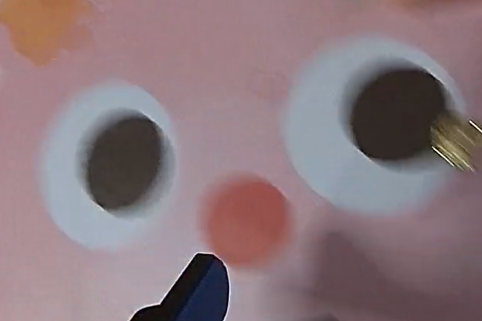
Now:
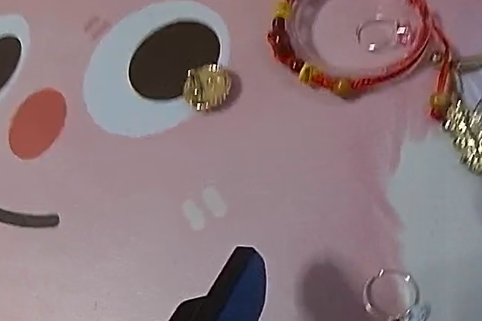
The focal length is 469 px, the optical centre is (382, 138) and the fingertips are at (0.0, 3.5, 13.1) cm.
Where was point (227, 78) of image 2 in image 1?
[481, 131]
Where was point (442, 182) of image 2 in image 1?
out of view
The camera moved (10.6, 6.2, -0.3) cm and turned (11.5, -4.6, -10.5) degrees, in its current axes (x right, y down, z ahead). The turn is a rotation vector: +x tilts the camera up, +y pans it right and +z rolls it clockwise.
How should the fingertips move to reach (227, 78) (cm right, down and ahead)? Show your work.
Same point in image 1: (481, 131)
Lens distortion: small
With the camera's turn undone = (481, 131) rotated by (-11.5, 4.6, 10.5) degrees = (514, 249)
Disparity in x = 514 - 227 = 287 px
Pixels from centre = 514 - 382 = 132 px
Depth = (focal length · move right - pixels from centre · move ahead) / disparity = (469 · 10.6 - 132 · (-0.3)) / 287 = (4971.4 - (-39.6)) / 287 = 5011 / 287 = 17.5 cm
Right of the camera ≈ -6.1 cm
Down from the camera ≈ -2.3 cm
Offset = (right, down, depth) - fingertips = (-6.1, -2.3, 17.5) - (0.0, 3.5, 13.1) = (-6.1, -5.8, 4.4) cm
Between the fingers? no
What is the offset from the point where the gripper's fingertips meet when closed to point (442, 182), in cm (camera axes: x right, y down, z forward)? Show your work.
Same point in image 1: out of view, so can't triangulate
Depth by eye ≈ 15.9 cm
Right of the camera = (x - centre x) · depth / focal length = (442 - 382) · 15.9 / 469 = 2.0 cm
Down from the camera = (y - centre y) · depth / focal length = (182 - 138) · 15.9 / 469 = 1.5 cm
Offset = (right, down, depth) - fingertips = (2.0, 1.5, 15.9) - (0.0, 3.5, 13.1) = (2.0, -2.0, 2.8) cm
Between the fingers? no
